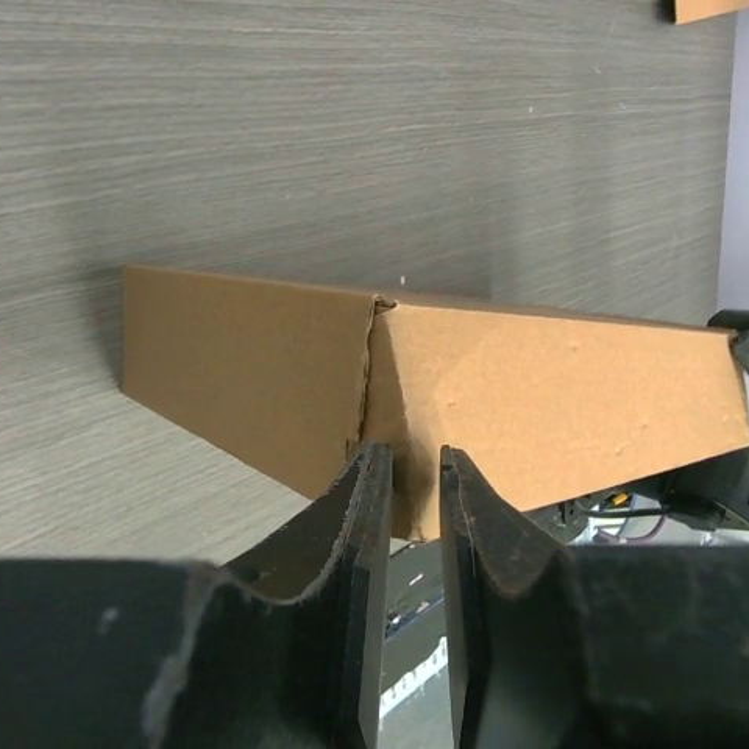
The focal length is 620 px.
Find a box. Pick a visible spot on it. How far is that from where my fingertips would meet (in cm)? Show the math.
Where the fingertips would meet: pixel (413, 453), depth ≈ 14.9 cm
Box: pixel (567, 404), depth ≈ 20.4 cm
Forward = object depth - fingertip depth = 20.4 - 14.9 = 5.5 cm
Right of the fingertips ≈ 5.0 cm
Down from the fingertips ≈ -0.9 cm
Total distance = √(forward² + right² + down²) = √(5.5² + 5.0² + (-0.9)²) = 7.5 cm
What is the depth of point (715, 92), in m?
0.66
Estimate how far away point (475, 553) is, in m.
0.08
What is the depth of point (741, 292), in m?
0.79
